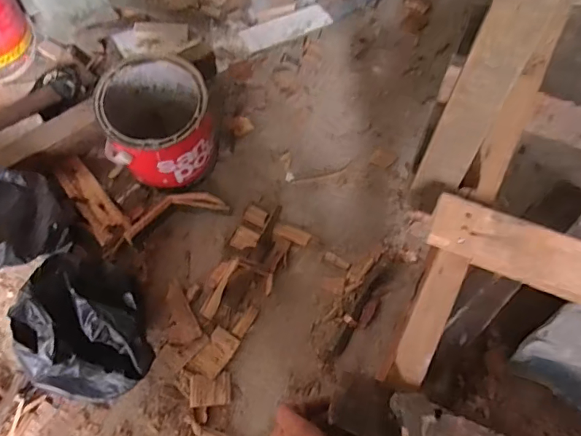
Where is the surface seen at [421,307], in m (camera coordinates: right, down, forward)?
(0.144, 0.098, 0.525)

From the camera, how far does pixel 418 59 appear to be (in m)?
0.893

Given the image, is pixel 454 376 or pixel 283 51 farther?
pixel 283 51

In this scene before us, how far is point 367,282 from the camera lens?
0.693m

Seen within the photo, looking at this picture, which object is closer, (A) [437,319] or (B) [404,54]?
(A) [437,319]

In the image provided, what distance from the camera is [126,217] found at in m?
0.713

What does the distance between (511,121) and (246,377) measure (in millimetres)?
465

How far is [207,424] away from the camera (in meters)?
0.607

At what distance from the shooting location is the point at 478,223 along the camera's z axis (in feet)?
1.722

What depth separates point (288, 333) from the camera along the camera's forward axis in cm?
66.2

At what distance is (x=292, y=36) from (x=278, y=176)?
1.007ft

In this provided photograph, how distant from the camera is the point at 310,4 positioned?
93.7 cm

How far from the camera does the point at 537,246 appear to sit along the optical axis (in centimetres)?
51.8

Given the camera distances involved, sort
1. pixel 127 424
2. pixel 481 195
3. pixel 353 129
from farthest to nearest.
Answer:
pixel 353 129 → pixel 127 424 → pixel 481 195

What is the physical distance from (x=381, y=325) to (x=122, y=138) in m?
0.437

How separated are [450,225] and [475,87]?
149 millimetres

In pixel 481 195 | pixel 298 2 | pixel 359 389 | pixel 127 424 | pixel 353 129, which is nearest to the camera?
pixel 359 389

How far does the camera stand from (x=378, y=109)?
0.836 m

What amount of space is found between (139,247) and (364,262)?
336 millimetres

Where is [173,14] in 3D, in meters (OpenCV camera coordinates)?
(-0.227, -0.394, 0.911)

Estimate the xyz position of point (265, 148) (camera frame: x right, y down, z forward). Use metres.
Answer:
(-0.043, -0.117, 0.800)

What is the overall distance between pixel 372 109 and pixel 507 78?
39.9cm
